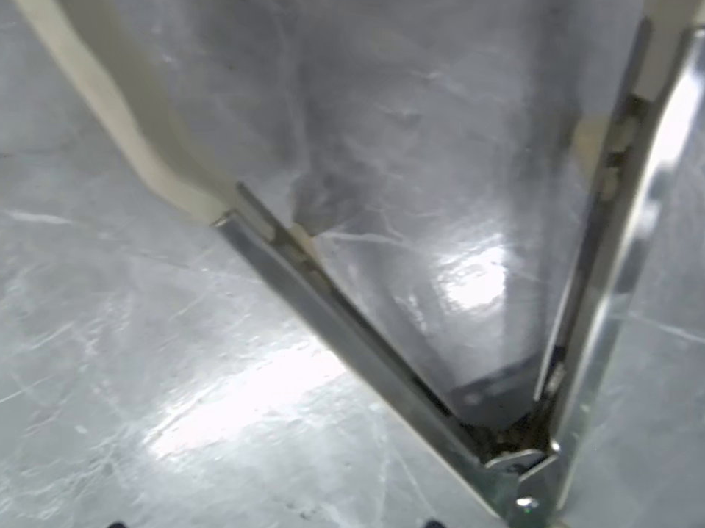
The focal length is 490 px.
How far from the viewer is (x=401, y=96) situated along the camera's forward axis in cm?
13.9

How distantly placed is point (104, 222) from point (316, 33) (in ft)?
0.27

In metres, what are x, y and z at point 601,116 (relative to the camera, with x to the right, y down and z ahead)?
(0.064, -0.036, 0.143)

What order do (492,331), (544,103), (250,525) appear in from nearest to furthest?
(544,103) < (492,331) < (250,525)

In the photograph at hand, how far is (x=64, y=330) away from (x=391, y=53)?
13.3 centimetres

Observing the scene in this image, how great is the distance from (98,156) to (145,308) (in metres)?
0.05

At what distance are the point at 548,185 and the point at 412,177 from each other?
3.7 cm

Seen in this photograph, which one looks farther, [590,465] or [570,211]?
[590,465]

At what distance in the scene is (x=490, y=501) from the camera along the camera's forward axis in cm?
17.1

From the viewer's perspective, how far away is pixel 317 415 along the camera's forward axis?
0.17 metres

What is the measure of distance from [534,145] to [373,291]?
0.190 ft

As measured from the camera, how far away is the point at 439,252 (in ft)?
0.50

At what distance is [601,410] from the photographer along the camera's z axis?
6.76 inches

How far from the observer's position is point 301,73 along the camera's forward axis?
13.6 centimetres

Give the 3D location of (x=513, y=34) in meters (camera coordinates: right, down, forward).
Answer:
(0.040, -0.055, 0.136)

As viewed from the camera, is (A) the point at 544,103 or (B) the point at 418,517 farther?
(B) the point at 418,517

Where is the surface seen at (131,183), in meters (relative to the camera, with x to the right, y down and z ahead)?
(-0.067, -0.023, 0.142)

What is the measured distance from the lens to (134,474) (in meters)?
0.18

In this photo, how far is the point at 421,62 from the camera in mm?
137

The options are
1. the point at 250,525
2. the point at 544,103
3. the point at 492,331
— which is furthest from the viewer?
the point at 250,525

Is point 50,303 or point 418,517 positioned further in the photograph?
point 418,517

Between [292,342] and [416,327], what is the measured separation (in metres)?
0.04

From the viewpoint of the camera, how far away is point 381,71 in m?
0.14
